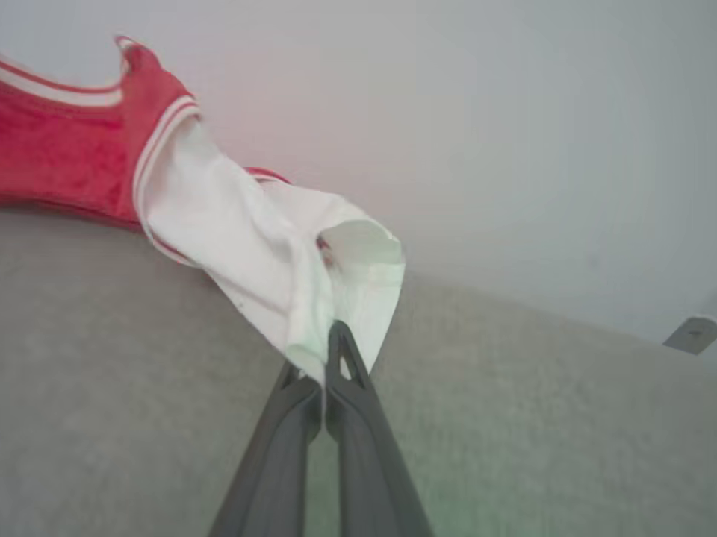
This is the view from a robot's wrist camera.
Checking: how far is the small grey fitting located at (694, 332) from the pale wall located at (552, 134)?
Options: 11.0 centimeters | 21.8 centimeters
21.8 centimeters
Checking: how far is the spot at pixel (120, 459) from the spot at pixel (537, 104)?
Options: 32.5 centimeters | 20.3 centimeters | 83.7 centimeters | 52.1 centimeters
32.5 centimeters
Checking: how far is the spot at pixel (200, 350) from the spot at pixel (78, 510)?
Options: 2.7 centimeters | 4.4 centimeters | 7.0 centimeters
7.0 centimeters
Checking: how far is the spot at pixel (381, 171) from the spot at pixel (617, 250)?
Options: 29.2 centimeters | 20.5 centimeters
20.5 centimeters
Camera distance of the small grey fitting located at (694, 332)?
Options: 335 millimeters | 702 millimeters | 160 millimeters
335 millimeters
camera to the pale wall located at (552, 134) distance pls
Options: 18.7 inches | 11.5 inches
11.5 inches
